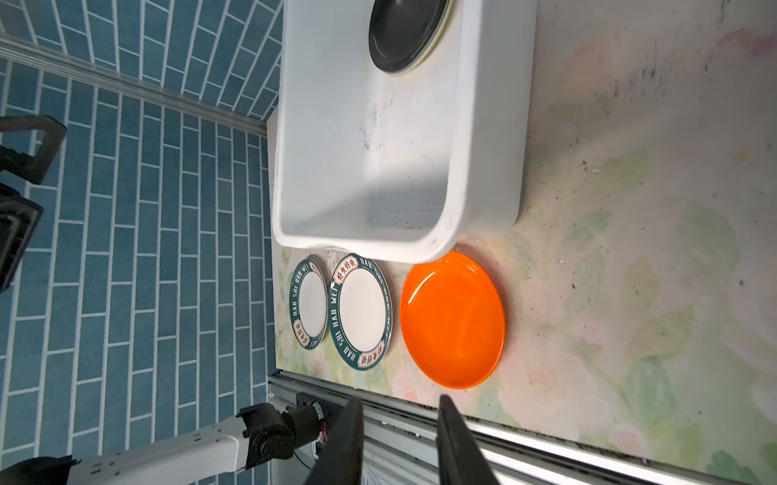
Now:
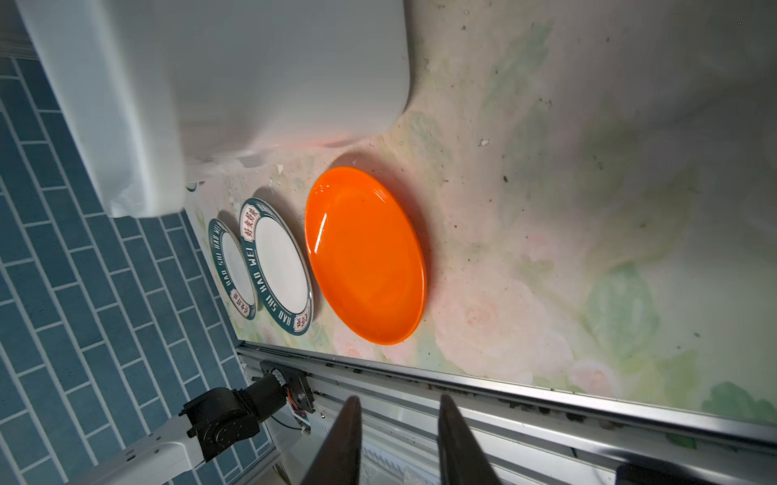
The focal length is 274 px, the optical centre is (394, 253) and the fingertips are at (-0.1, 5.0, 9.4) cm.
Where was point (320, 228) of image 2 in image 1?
[417, 288]
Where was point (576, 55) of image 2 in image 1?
[625, 231]
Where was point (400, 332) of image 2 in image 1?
[469, 380]
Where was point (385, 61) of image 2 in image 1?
[501, 198]
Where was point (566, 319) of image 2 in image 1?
[609, 390]
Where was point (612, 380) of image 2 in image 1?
[642, 442]
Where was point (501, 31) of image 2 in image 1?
[580, 206]
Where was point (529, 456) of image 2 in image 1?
out of view
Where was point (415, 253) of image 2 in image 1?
[498, 321]
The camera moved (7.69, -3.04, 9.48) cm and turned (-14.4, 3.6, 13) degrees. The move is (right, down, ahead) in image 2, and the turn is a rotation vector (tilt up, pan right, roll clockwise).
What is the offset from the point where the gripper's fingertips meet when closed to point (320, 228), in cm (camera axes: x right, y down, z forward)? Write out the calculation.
Same point in image 1: (417, 288)
Lens distortion: small
Without the rotation = (417, 288) rotated by (14.4, -3.6, -13) degrees = (399, 215)
Parallax in x = 399 − 320 = 79 px
Pixels from centre = 399 − 394 = 5 px
Depth = (focal length × move right − pixels from centre × move ahead) ÷ parallax = (274 × 7.69 − 5 × 9.48) ÷ 79 = (2107.06 − 47.4) ÷ 79 = 2059.66 ÷ 79 = 26.1 cm
Right of the camera ≈ -7.0 cm
Down from the camera ≈ -2.2 cm
From the fingertips = (right, down, depth) − fingertips = (-7.0, -2.2, 26.1) − (-0.1, 5.0, 9.4) = (-6.9, -7.2, 16.7) cm
Between the fingers? no
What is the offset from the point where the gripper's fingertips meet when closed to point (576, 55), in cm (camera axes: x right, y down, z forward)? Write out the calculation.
Same point in image 1: (625, 231)
Lens distortion: small, but non-square pixels can throw off triangulation
Estimated depth ≈ 11.9 cm
Right of the camera ≈ 7.9 cm
Down from the camera ≈ -8.1 cm
From the fingertips = (right, down, depth) − fingertips = (7.9, -8.1, 11.9) − (-0.1, 5.0, 9.4) = (8.0, -13.1, 2.5) cm
Between the fingers? no
